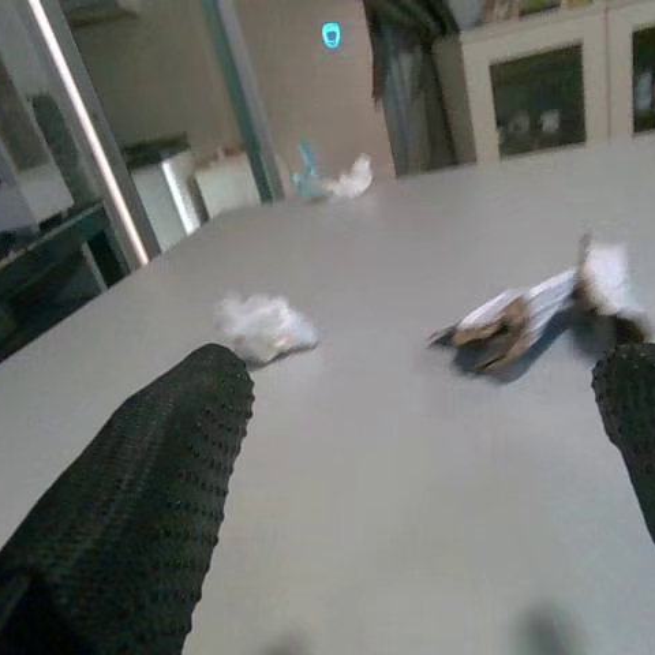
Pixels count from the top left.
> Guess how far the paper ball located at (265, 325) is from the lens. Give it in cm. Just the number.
36.6
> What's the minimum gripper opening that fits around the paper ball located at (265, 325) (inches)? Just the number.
2.5
